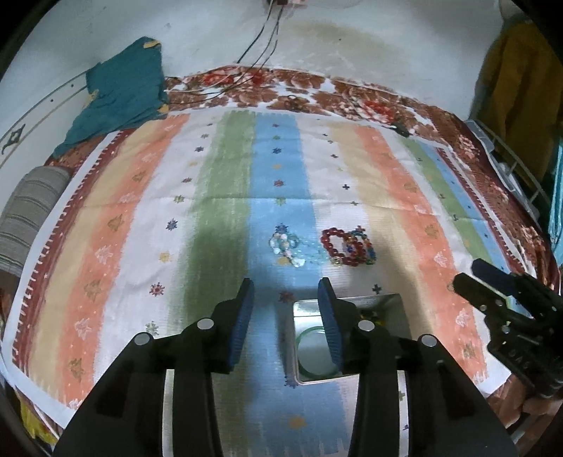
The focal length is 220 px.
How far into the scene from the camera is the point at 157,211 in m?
0.339

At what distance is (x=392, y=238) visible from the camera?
0.370 m

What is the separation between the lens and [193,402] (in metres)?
0.043

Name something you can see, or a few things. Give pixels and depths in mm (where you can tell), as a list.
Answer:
- small open metal tin (394,309): 238 mm
- teal cloth (119,95)
- striped cloth (211,211): 356 mm
- pale clear bead bracelet (287,246)
- green bangle (310,330)
- multicolour bead bracelet (362,248)

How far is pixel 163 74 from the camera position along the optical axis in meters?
0.680

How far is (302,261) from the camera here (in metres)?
0.323

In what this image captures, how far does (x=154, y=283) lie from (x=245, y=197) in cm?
21.8

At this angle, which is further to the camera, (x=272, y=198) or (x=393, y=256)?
(x=272, y=198)

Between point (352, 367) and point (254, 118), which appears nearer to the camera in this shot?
point (352, 367)

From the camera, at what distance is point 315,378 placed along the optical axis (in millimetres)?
220

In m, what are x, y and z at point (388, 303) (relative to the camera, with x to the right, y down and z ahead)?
(0.135, 0.093, 0.248)

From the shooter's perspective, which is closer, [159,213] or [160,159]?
[159,213]

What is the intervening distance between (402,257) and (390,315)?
14.1 centimetres

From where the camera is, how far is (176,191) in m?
0.372

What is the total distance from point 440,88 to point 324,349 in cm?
129.9

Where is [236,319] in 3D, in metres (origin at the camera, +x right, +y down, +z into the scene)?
(-0.021, 0.037, 0.084)

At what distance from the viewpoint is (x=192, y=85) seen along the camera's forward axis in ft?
2.207

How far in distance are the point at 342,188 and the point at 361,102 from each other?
1.855 ft
